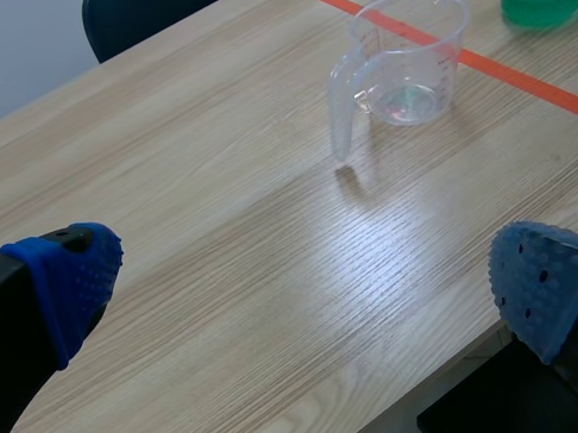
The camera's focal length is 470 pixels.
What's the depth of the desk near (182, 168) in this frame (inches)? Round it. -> 18in
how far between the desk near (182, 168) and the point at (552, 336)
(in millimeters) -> 403mm
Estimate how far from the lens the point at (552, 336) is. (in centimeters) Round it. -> 9cm
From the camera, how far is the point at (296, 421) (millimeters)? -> 279mm
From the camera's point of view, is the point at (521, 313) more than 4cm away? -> Yes
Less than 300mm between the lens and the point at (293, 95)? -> No
